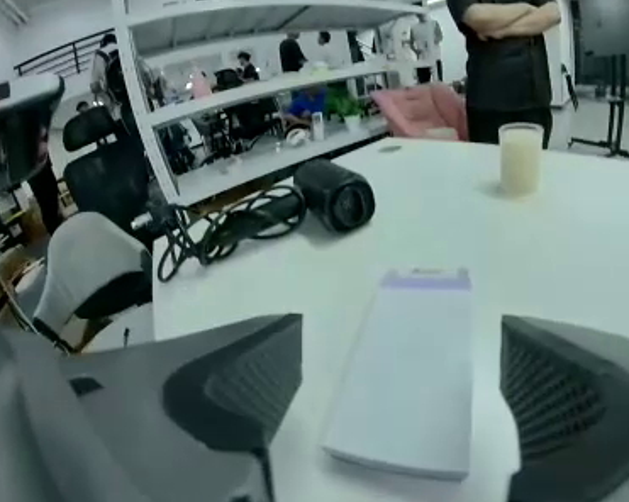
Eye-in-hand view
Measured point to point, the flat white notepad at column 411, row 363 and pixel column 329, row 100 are 158.7 cm apart.
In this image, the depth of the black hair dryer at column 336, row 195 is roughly 27.5 cm.
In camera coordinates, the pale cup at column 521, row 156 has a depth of 21.7 cm.
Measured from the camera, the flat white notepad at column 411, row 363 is 14.6 cm away.
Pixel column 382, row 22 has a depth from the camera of 150.8 cm.
